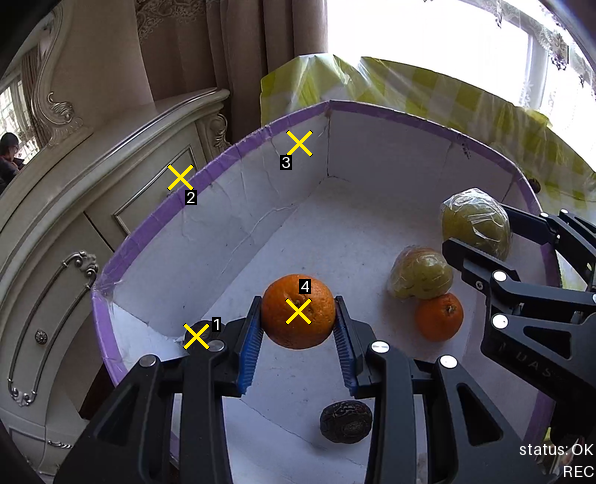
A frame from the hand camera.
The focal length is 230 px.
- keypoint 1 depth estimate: 16.4 centimeters
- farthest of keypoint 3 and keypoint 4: keypoint 3
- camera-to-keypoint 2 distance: 39.5 centimeters
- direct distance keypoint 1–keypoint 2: 34.8 centimeters
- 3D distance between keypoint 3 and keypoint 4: 19.6 centimeters
